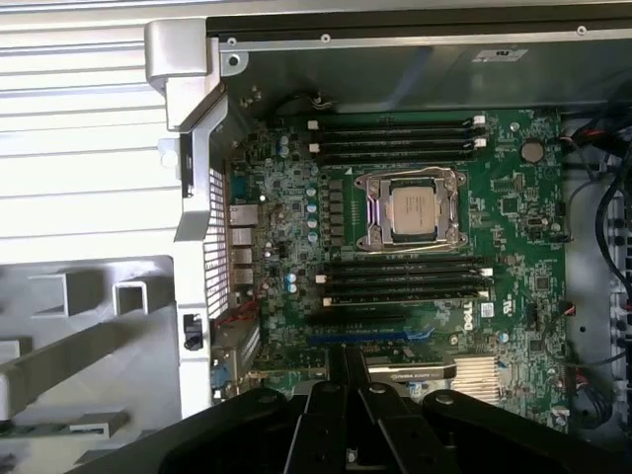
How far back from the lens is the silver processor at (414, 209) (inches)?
about 13.8 in
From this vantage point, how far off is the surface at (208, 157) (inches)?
about 8.8 in
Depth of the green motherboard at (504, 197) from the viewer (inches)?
about 14.0 in
